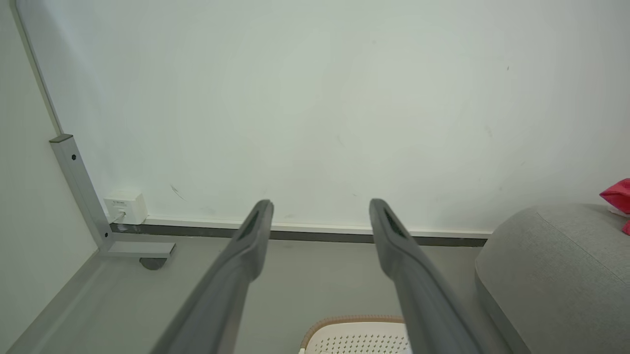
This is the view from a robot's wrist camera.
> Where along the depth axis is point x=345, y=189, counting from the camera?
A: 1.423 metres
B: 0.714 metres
B
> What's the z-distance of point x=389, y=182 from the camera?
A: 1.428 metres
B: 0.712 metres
B
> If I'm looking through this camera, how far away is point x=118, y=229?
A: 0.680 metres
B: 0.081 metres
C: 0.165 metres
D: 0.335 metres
A
